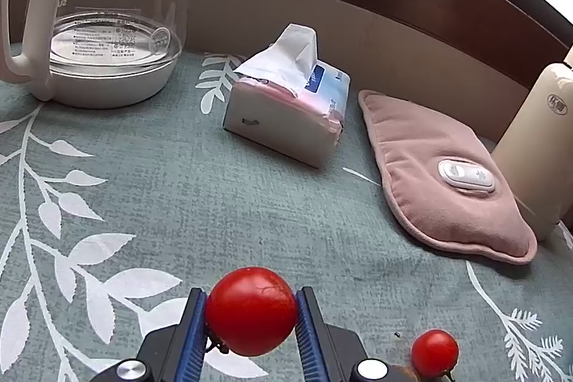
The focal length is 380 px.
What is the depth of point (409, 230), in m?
0.26
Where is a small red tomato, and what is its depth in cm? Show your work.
Location: (249, 310)
Edges: (220, 279), (283, 341)
Apparent size = √((283 - 220)² + (341 - 279)²) = 88 px
Actual size ≈ 2.7 cm
Distance = focal length × actual size / apparent size = 380 × 2.7 / 88 = 11.7 cm
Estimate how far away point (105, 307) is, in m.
0.16
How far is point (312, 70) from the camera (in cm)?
32.7
